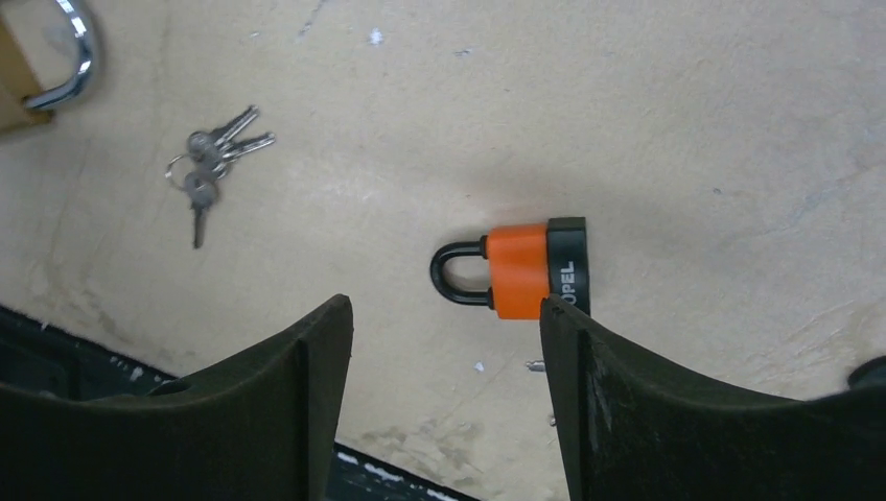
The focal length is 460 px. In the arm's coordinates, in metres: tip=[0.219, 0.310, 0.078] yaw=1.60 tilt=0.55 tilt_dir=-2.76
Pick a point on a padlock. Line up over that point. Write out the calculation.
Padlock: at (536, 253)
Where the gripper would land: (474, 244)
Error right in the image ≈ 0.027 m
Error up in the image ≈ 0.001 m
Image right, in the arm's axes = (cos(yaw), sin(yaw)) = (cos(1.60), sin(1.60)) = (-0.029, 1.000)
Image up, in the arm's axes = (-sin(yaw), cos(yaw)) = (-1.000, -0.029)
Move = error right * image right + error up * image up = 0.027 * (-0.029, 1.000) + 0.001 * (-1.000, -0.029) = (-0.002, 0.027) m
Goal = tip + move = (0.219, 0.310) + (-0.002, 0.027) = (0.217, 0.337) m
Length of the move = sqrt((-0.002)^2 + 0.027^2) = 0.027 m
Lined up before moving (within 0.02 m)? 0.027 >= 0.02, so no
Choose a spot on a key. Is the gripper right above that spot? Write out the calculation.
Key: at (201, 190)
Where the gripper would land: (474, 244)
Error right in the image ≈ -0.139 m
Error up in the image ≈ 0.017 m
Image right, in the arm's axes = (cos(yaw), sin(yaw)) = (cos(1.60), sin(1.60)) = (-0.029, 1.000)
Image up, in the arm's axes = (-sin(yaw), cos(yaw)) = (-1.000, -0.029)
Move = error right * image right + error up * image up = -0.139 * (-0.029, 1.000) + 0.017 * (-1.000, -0.029) = (-0.013, -0.139) m
Goal = tip + move = (0.219, 0.310) + (-0.013, -0.139) = (0.206, 0.171) m
Length of the move = sqrt((-0.013)^2 + (-0.139)^2) = 0.140 m
Lined up (within 0.02 m)? 0.140 >= 0.02, so no
